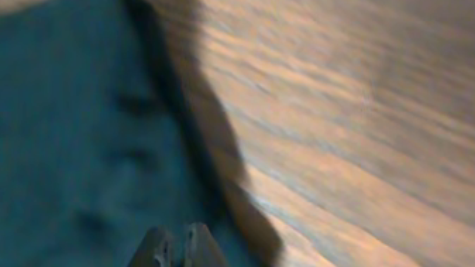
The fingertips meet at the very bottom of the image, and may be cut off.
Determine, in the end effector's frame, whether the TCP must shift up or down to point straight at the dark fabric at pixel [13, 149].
In gripper coordinates, pointing straight at the dark fabric at pixel [13, 149] requires the gripper to move down.

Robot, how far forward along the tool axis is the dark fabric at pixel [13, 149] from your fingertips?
The dark fabric at pixel [13, 149] is 5.5 inches ahead.

